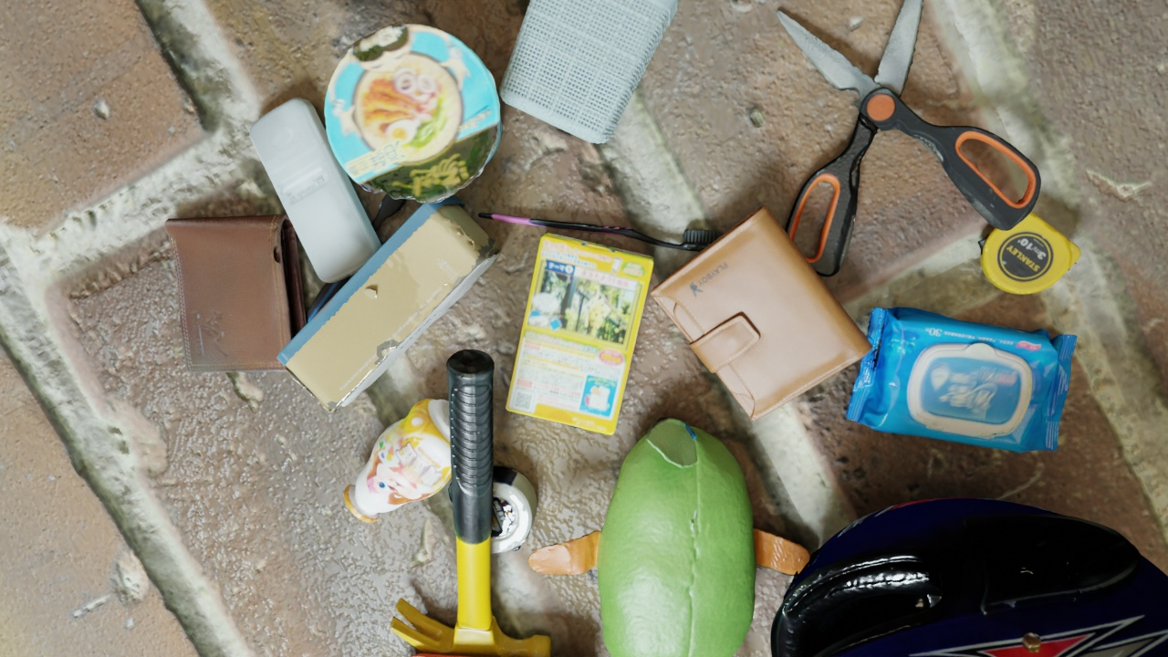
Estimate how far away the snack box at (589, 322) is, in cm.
64.1
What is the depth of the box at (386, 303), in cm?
61.7
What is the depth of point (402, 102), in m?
0.521
